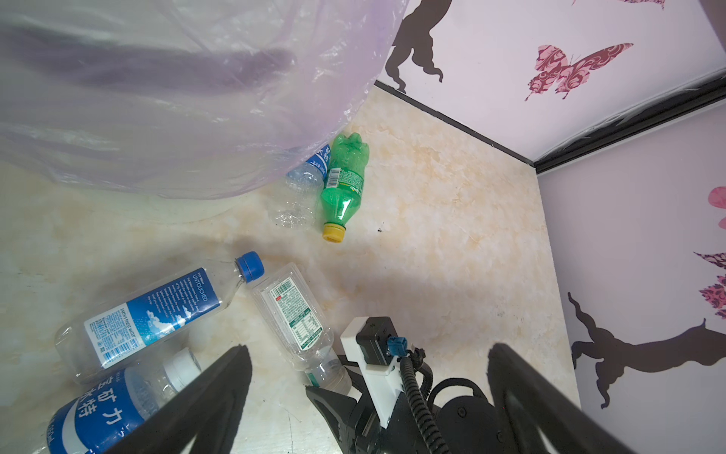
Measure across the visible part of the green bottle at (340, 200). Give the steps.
True size ≈ 16.1 cm
Opposite edges: (333, 242), (352, 134)
Apparent size = √((352 − 333)² + (242 − 134)²) = 110 px
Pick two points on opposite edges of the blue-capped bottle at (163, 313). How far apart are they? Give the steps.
True size ≈ 4.9 cm
Opposite edges: (148, 286), (174, 334)
Apparent size = √((174 − 148)² + (334 − 286)²) = 55 px
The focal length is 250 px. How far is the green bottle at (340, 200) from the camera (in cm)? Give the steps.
Depth = focal length × true size ÷ apparent size = 250 × 16.1 ÷ 110 = 36.6 cm
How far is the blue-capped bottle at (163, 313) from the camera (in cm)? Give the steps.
Depth = focal length × true size ÷ apparent size = 250 × 4.9 ÷ 55 = 22.3 cm
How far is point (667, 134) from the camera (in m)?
0.599
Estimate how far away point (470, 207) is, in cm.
58.4
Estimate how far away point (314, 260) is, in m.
0.369
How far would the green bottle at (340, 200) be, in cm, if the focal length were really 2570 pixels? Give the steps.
Depth = focal length × true size ÷ apparent size = 2570 × 16.1 ÷ 110 = 376.2 cm
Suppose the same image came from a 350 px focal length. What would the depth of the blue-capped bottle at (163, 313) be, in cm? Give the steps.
Depth = focal length × true size ÷ apparent size = 350 × 4.9 ÷ 55 = 31.2 cm
